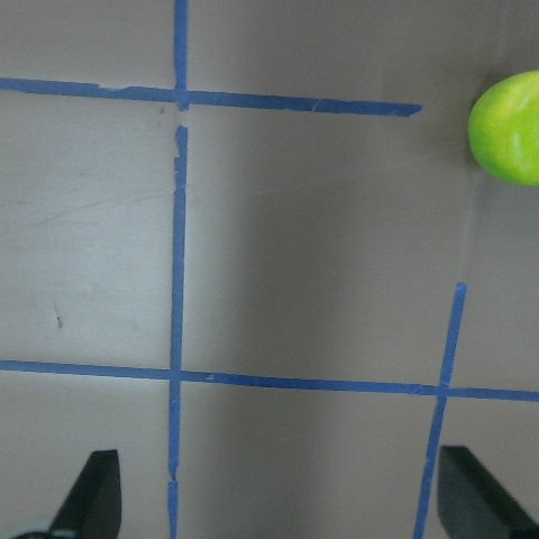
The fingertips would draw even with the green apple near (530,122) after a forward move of 213 mm.
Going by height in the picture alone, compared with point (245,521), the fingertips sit higher.
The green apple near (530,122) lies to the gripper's right.
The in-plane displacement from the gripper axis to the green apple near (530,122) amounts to 187 mm to the right and 136 mm up.
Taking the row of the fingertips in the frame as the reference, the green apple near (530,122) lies above it.
